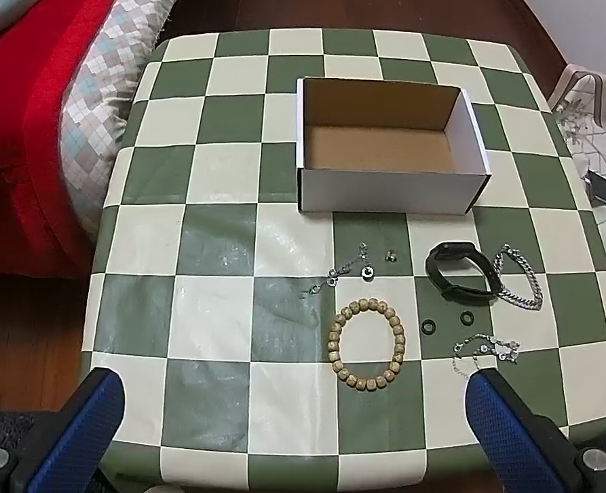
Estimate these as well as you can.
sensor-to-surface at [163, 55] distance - 504 millimetres
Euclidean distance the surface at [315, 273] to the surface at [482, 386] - 272 millimetres
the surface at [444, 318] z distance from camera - 350 millimetres
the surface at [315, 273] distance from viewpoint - 369 millimetres
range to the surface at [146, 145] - 432 millimetres
